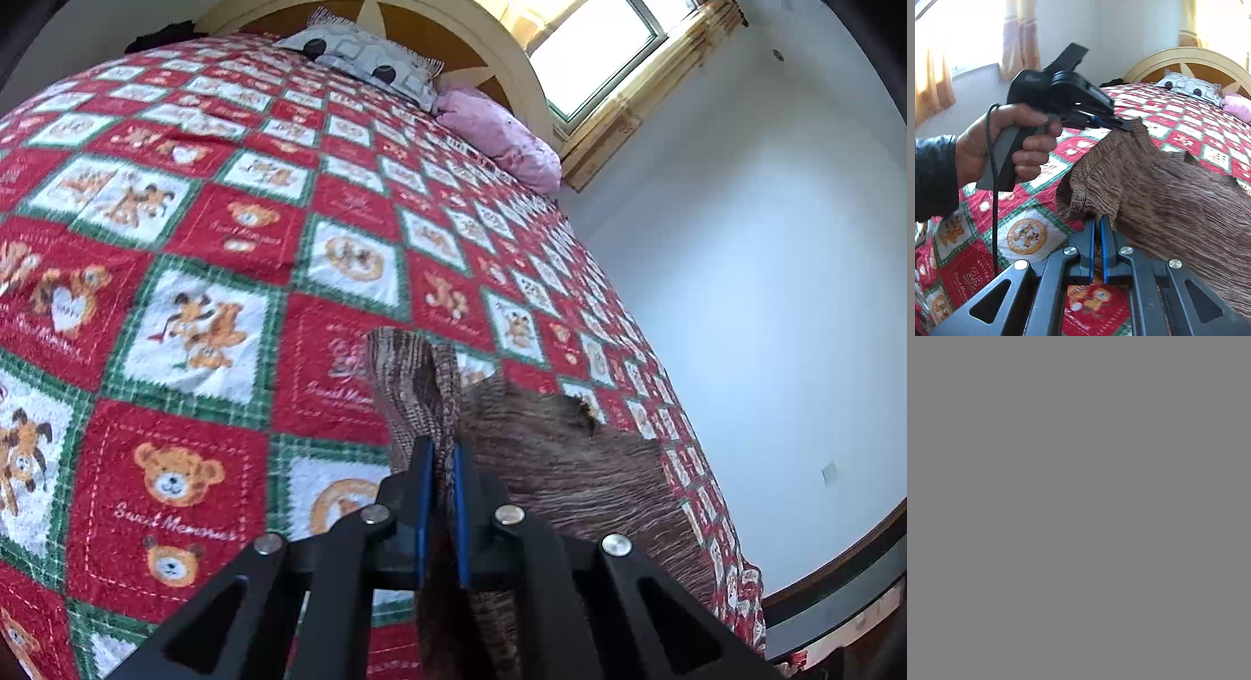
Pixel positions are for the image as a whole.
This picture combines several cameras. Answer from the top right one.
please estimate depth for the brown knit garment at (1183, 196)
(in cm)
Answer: About 17.3 cm from the camera.
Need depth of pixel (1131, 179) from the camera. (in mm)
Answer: It's about 204 mm away.
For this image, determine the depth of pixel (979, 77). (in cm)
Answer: Close to 97.8 cm.
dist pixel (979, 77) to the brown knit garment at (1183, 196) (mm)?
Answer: approx 1533 mm
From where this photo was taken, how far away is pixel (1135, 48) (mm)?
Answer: The depth is 1387 mm.
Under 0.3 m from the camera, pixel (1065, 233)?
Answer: Yes.
